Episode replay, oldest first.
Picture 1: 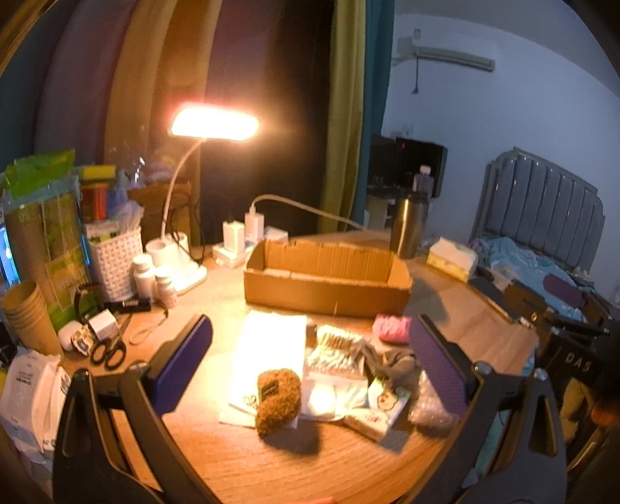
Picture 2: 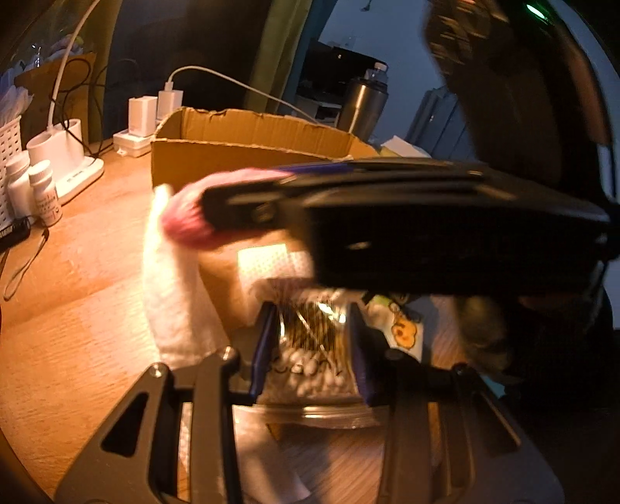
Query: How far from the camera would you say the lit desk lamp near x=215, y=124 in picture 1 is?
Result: 256 mm
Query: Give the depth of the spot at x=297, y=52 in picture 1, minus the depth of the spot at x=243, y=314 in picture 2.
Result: 755 mm
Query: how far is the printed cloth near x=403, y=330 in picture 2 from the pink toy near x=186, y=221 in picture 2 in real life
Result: 146 mm
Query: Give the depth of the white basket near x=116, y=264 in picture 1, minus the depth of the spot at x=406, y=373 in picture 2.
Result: 220 mm
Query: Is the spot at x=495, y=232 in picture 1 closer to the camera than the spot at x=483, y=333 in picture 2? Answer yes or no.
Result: no
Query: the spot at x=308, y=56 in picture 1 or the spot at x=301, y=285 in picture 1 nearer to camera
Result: the spot at x=301, y=285 in picture 1
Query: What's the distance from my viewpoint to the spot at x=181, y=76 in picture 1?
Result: 405 mm
